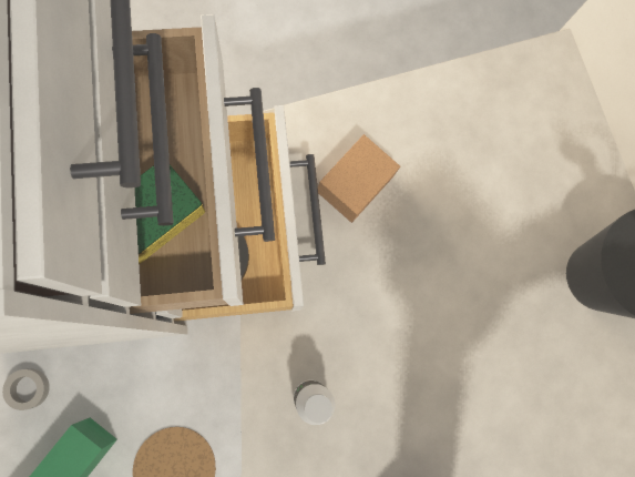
the depth at the box at pixel (357,178)?
=> 777 millimeters
the depth at point (630,260)?
=> 708 millimeters
the depth at the coaster at pixel (174,469)?
=> 745 millimeters
the depth at the bottle at pixel (314,402)?
=> 642 millimeters
the depth at point (54,100)?
=> 300 millimeters
the depth at point (159,179)?
=> 424 millimeters
